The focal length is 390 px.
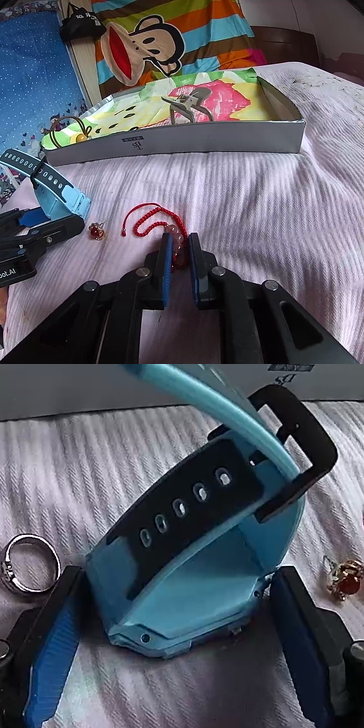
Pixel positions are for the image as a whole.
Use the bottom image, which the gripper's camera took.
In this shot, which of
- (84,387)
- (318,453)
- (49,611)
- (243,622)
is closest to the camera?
(318,453)

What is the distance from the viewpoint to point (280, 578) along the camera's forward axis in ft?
0.359

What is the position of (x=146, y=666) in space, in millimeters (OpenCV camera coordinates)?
(-9, 31, 97)

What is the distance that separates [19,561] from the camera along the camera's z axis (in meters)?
0.105

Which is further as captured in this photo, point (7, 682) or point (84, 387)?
point (84, 387)

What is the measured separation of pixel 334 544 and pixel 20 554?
10.3cm

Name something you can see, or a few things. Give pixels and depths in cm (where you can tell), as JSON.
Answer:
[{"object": "silver ring", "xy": [30, 563]}, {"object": "shallow grey box", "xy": [75, 391], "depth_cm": 13.2}, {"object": "red stone", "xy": [347, 578], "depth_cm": 12.0}, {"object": "light blue watch", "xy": [207, 556]}]

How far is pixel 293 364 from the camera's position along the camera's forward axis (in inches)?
5.78

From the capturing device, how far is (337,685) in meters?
0.074

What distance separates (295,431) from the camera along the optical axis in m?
0.072

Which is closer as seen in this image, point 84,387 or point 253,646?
point 253,646

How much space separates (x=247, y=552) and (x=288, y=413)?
50 mm

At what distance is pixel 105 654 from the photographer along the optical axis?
0.097 metres

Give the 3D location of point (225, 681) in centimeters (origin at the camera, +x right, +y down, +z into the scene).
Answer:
(1.1, 3.7, 9.9)

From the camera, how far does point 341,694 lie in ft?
0.237

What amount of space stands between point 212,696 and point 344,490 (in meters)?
0.095

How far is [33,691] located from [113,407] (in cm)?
11.3

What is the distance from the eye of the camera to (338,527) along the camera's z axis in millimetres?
134
